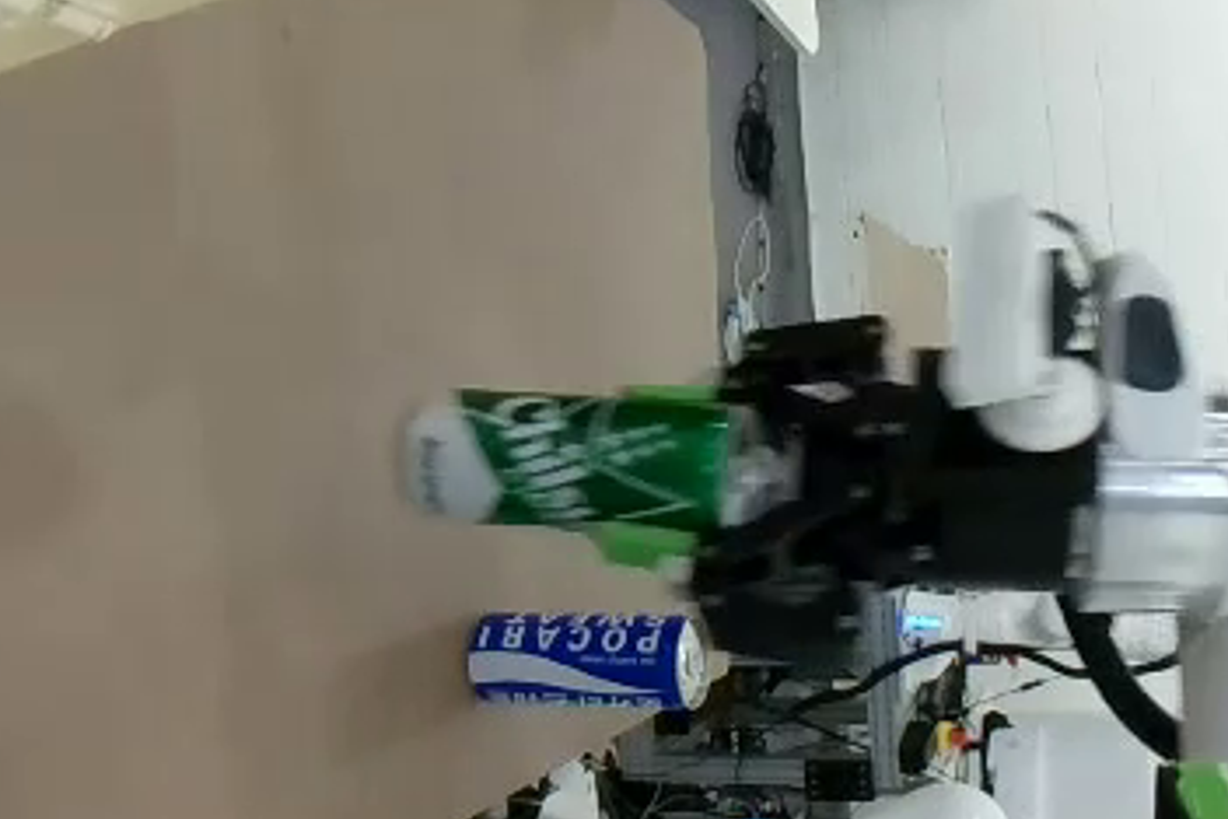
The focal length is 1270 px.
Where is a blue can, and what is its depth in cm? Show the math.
Pixel: (638, 659)
Edge pixels: (470, 661), (704, 661)
Size in the image = 704 − 470 = 234 px
Actual size ≈ 13.5 cm
Depth = focal length × actual size ÷ size in the image = 1270 × 13.5 ÷ 234 = 73.3 cm
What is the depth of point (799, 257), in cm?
481.7
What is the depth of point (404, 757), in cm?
63.8
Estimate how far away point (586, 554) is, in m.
0.863
